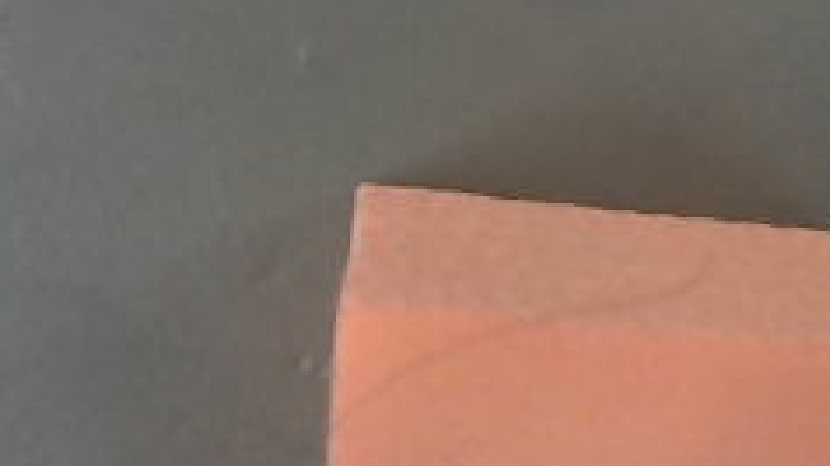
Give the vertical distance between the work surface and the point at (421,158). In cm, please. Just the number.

0.0

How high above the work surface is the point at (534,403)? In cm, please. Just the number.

5.8

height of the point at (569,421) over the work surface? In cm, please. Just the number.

5.8

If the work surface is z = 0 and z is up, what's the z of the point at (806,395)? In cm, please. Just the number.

5.8

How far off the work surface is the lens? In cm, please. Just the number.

19.5

